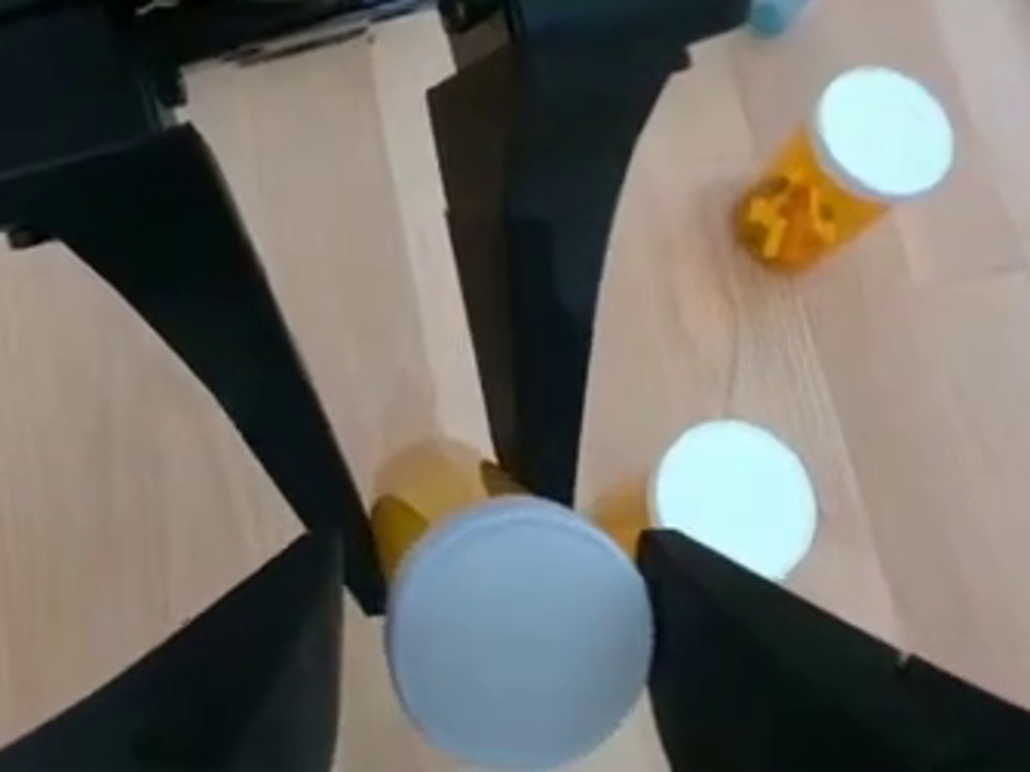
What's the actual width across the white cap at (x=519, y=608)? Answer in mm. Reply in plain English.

About 26 mm.

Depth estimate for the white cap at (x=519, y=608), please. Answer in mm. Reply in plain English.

The camera is 96 mm from the white cap at (x=519, y=608).

